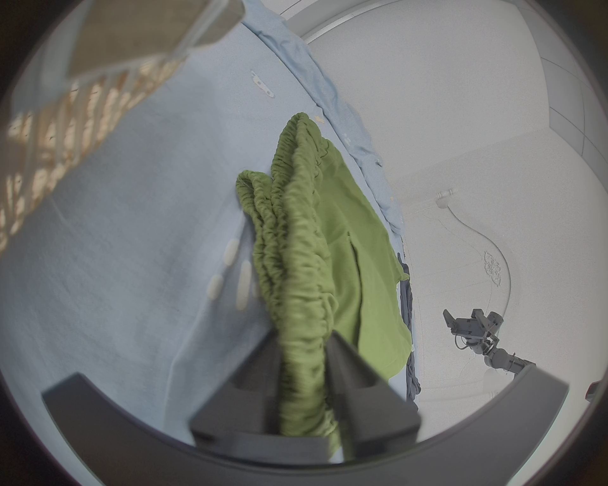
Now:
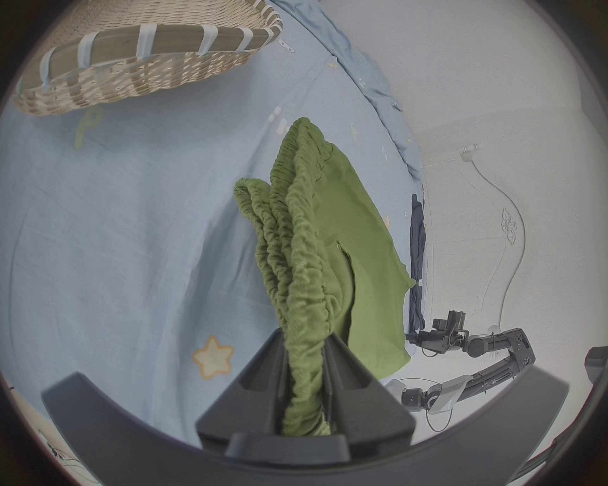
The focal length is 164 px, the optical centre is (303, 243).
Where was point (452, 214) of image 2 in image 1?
[433, 265]
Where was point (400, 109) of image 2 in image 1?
[381, 165]
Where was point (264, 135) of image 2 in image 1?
[199, 320]
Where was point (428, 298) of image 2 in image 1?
[418, 355]
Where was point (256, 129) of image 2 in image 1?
[176, 314]
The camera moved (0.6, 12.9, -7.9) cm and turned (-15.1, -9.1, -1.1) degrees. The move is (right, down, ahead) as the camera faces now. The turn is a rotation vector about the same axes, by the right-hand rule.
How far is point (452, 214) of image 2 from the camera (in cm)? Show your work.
Match in image 1: (433, 265)
Lens distortion: too large to triangulate
Depth ≈ 82.9 cm
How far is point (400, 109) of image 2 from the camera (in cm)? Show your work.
Match in image 1: (381, 165)
Lens distortion: too large to triangulate
Depth ≈ 59.9 cm
